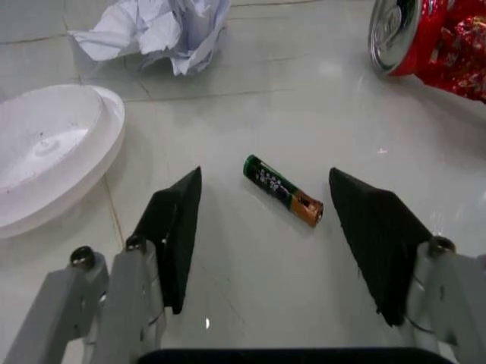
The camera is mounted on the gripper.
Measured from the camera, the small battery at (283, 190) is 12.1 cm away.
The crushed red can at (425, 38) lies at a distance from the surface at (289, 79) of about 8.8 cm.
As far as I can tell, the surface at (278, 116) is 16.6 cm from the camera.
In terms of distance to the camera, between the white plate at (53, 143) and the surface at (233, 254) the larger belongs to the white plate at (53, 143).
The white plate at (53, 143) and the surface at (481, 81) are 25.5 cm apart.
The distance from the camera to the crushed red can at (425, 38) is 15.3 cm.
Taking depth into account, the crumpled tissue at (159, 29) and the surface at (233, 254) are 13.0 cm apart.
The depth of the crumpled tissue at (159, 29) is 16.9 cm.
